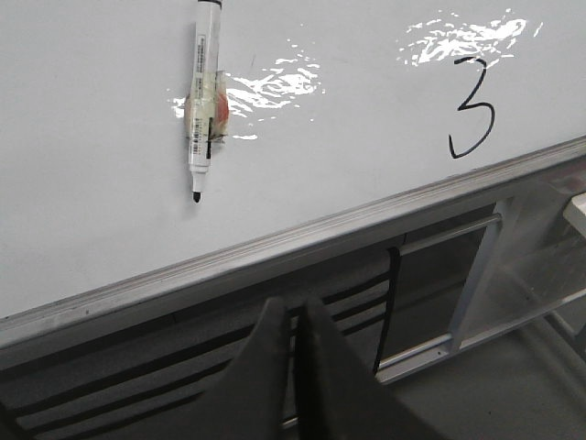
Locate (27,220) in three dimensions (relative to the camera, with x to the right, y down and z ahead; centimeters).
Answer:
(-17.0, 1.2, 29.2)

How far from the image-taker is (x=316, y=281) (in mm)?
450

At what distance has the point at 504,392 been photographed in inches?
42.76

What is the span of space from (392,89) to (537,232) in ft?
1.12

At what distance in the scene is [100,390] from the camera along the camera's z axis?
41.6cm

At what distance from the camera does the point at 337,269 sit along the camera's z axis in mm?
453

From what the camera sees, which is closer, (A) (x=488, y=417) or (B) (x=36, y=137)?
(B) (x=36, y=137)

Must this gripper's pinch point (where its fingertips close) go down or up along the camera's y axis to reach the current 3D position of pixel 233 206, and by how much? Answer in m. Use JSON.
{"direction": "up", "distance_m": 0.029}

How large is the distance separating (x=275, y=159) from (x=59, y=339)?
0.20 m

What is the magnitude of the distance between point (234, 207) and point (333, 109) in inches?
4.16

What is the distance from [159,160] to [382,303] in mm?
318

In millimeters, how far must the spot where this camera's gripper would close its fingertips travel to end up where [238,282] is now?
240

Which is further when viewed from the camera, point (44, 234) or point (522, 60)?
point (522, 60)

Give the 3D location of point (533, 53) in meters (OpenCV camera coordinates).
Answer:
(0.205, -0.126, 0.390)

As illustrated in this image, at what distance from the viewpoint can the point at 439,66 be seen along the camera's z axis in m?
0.37

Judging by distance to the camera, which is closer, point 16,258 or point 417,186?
point 16,258

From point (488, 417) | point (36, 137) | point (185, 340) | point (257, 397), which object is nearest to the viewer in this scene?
point (257, 397)

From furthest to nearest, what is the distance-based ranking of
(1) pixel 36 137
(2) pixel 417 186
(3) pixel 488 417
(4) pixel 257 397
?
(3) pixel 488 417 → (2) pixel 417 186 → (1) pixel 36 137 → (4) pixel 257 397

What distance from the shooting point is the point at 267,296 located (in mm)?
435

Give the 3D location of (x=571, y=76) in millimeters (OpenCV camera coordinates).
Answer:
(248, -111, 405)

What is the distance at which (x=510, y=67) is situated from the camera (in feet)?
1.26

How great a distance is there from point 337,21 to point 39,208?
9.57 inches

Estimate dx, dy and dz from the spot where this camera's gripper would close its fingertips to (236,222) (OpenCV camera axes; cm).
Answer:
(-4.2, -1.8, 21.8)

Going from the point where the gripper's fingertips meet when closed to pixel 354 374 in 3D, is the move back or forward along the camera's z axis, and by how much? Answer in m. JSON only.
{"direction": "back", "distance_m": 0.038}

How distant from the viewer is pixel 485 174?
15.57 inches

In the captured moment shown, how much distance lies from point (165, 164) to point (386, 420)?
0.896 feet

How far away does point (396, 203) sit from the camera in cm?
37.2
